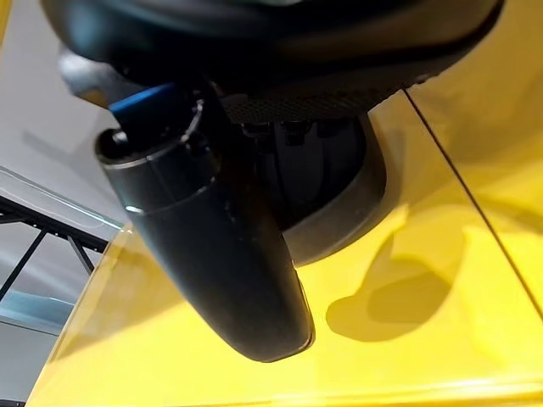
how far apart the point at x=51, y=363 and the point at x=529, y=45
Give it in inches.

36.0 in

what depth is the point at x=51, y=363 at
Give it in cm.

58.1 cm

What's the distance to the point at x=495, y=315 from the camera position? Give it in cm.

10.1 cm

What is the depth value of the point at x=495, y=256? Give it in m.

0.112 m

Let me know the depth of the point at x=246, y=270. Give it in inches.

2.4 in

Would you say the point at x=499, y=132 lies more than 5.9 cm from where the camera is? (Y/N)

Y

